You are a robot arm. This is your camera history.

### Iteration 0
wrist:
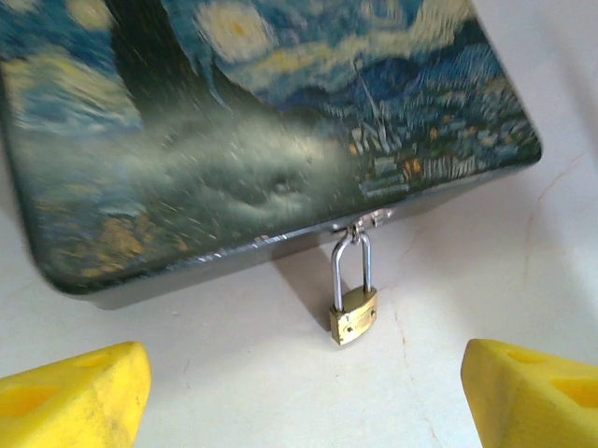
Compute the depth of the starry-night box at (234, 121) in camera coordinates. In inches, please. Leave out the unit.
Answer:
5.5

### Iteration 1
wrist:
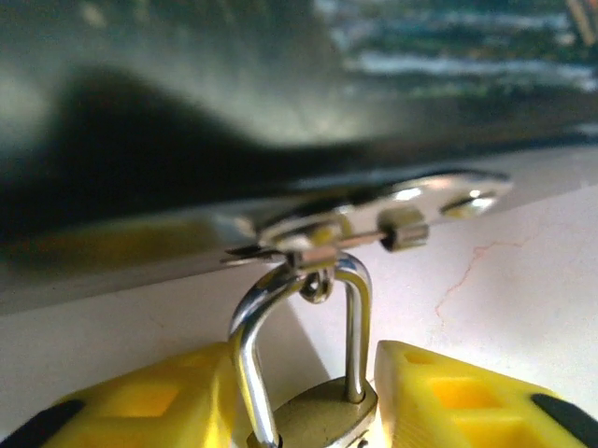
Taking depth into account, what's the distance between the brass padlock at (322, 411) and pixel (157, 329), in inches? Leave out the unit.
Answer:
1.8
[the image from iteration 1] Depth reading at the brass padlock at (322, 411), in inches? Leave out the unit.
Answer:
3.1
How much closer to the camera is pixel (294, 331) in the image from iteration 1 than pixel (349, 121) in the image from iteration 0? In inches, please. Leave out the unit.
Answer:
2.2
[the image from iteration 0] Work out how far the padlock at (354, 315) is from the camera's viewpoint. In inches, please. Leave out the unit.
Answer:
8.0
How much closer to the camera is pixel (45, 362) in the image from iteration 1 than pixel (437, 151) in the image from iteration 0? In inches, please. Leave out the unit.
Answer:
3.6
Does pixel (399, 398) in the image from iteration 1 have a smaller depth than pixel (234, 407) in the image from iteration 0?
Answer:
yes
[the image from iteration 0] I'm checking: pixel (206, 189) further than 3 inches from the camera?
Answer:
yes
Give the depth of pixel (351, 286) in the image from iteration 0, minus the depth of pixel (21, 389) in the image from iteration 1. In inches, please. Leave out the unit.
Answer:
6.0
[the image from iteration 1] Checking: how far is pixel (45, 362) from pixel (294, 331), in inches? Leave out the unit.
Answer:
2.4
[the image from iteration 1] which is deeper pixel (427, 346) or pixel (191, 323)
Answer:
pixel (427, 346)
